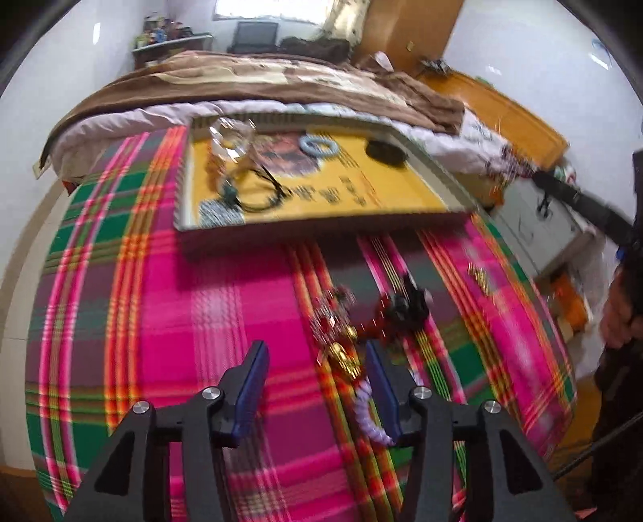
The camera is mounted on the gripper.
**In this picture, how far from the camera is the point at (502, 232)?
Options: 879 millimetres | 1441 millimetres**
879 millimetres

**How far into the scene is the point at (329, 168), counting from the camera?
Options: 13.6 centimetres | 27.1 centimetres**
27.1 centimetres

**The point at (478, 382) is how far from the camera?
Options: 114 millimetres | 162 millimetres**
162 millimetres

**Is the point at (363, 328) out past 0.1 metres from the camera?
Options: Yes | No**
Yes

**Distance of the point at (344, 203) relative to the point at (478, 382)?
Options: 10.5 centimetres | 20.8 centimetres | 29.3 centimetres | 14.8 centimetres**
20.8 centimetres

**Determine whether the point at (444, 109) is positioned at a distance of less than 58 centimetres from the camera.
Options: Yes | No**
No

